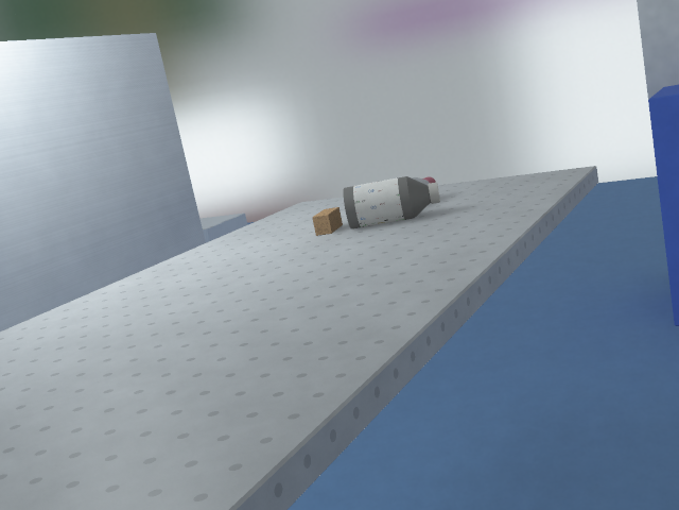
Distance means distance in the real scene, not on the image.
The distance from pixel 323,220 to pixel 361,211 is 6 cm.
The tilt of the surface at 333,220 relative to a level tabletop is 89°.
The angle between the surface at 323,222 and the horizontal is 89°.
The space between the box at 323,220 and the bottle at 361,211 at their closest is 2 cm.
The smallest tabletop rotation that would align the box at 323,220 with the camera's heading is 19°.
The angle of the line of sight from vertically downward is 78°.
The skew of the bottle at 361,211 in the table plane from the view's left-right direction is 7°.
